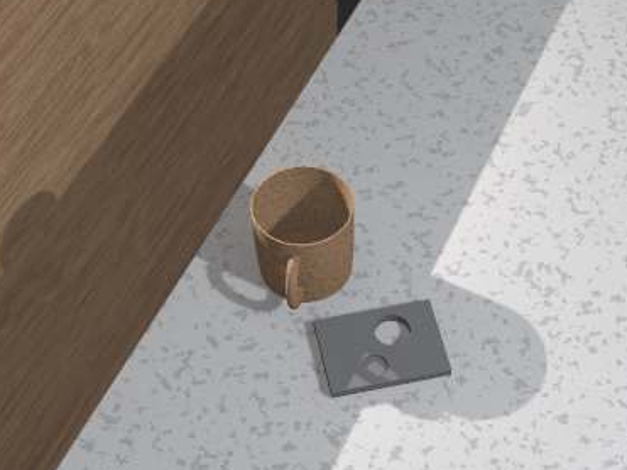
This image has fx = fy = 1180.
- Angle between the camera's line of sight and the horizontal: 52°
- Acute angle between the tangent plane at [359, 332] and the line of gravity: 90°
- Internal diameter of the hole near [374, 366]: 1 inch
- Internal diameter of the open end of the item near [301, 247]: 3 inches
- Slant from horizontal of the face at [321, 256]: 89°
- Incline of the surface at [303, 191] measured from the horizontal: 89°
